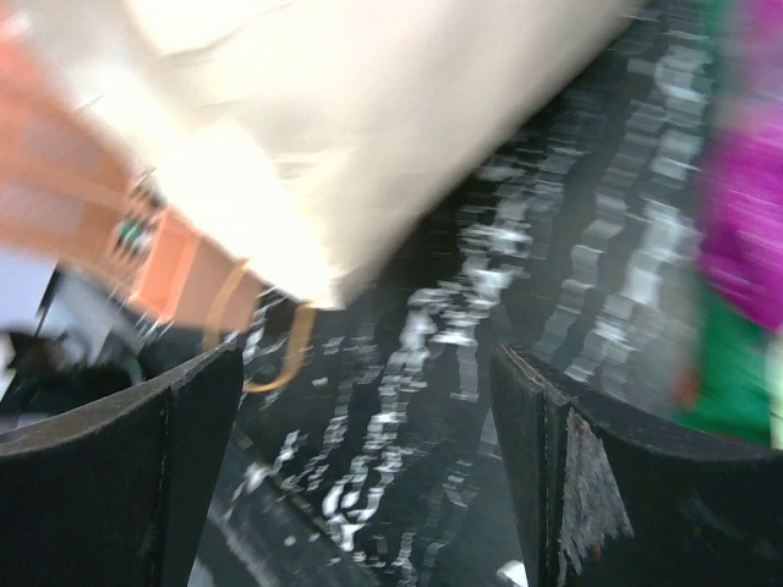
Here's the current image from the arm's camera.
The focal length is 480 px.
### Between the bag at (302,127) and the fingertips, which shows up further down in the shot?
The fingertips are further down in the shot.

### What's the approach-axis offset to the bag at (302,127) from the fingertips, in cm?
It's 9.5 cm.

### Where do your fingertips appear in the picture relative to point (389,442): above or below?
The fingertips appear above point (389,442) in the picture.

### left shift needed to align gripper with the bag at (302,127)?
yep

